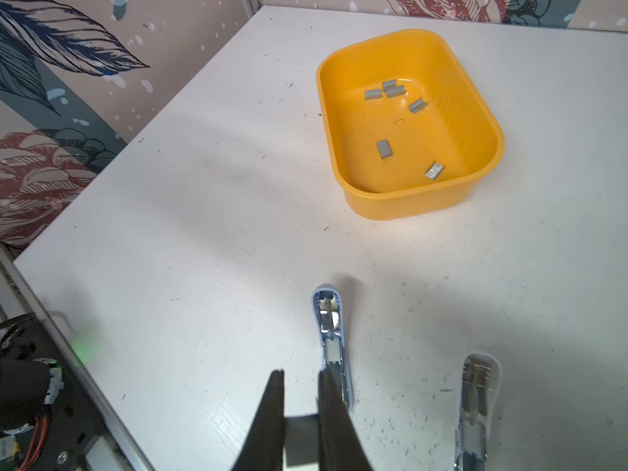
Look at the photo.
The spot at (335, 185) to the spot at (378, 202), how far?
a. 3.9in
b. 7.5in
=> a
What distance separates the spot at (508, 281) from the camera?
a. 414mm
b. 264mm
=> b
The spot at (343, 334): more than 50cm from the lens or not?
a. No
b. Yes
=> a
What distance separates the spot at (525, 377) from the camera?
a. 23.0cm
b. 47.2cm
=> a
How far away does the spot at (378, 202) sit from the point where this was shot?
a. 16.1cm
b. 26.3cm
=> b
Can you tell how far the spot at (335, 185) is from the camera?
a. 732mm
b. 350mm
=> b
